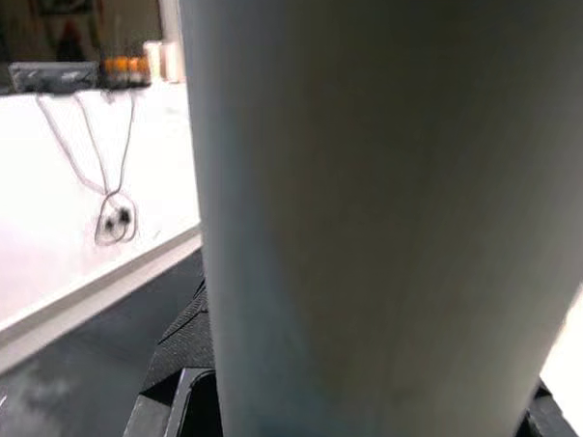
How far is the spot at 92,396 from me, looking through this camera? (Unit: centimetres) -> 33.7 centimeters
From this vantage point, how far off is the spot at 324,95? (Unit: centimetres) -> 4.3 centimeters
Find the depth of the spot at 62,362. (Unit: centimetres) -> 36.9 centimeters
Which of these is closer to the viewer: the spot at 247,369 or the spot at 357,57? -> the spot at 357,57
